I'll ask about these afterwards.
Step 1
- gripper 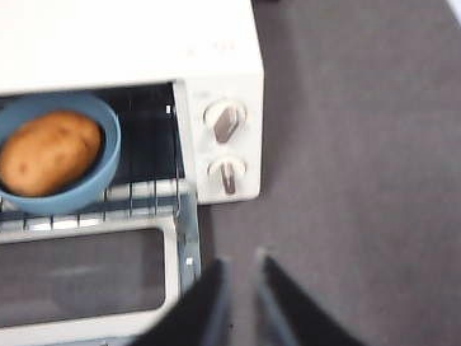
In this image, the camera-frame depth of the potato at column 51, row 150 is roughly 19.5 in.
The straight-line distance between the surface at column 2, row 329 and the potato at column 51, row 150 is 6.7 in.
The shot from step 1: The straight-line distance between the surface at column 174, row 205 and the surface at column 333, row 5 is 16.7 in.
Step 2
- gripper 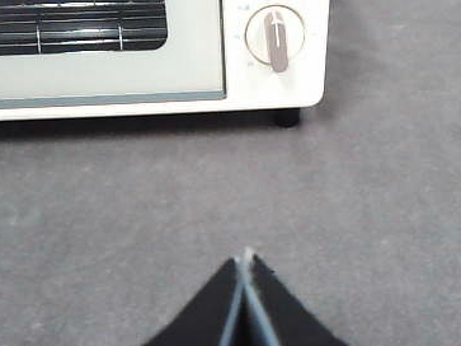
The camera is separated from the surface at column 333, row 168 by 14.4 in.
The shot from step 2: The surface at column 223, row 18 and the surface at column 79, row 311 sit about 7.2 in from each other.
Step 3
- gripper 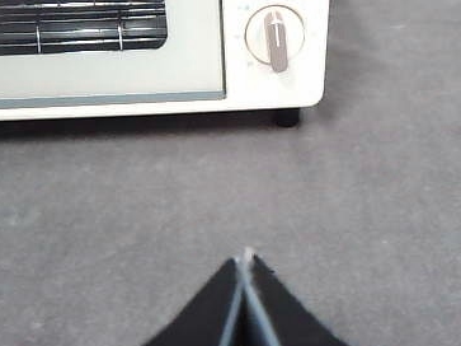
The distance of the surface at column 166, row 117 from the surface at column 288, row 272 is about 6.9 in.
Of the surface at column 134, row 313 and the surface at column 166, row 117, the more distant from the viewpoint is the surface at column 166, row 117.
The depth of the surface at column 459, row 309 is 10.6 in.
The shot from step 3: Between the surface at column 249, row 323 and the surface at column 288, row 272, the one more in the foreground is the surface at column 249, row 323.
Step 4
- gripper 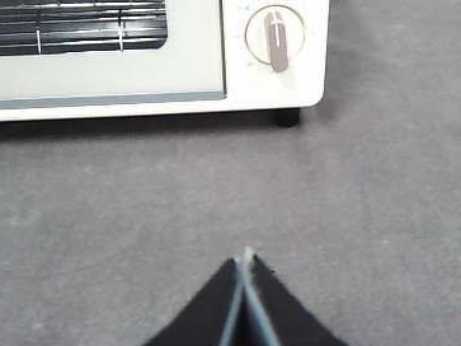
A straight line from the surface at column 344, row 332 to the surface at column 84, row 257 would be 5.4 in long.
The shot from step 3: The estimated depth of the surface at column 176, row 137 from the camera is 15.6 in.
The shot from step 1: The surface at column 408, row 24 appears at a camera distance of 31.5 in.
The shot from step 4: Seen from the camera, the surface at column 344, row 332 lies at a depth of 10.2 in.
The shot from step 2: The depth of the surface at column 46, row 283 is 11.3 in.
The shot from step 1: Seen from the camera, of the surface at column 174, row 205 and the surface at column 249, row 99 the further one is the surface at column 174, row 205.
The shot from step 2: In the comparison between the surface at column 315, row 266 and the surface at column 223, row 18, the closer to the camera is the surface at column 315, row 266.
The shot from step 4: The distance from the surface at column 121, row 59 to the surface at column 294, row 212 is 5.6 in.
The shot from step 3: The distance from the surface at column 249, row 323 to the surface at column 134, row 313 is 6.7 in.
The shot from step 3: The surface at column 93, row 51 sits 13.8 in from the camera.
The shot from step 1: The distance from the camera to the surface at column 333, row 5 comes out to 32.4 in.
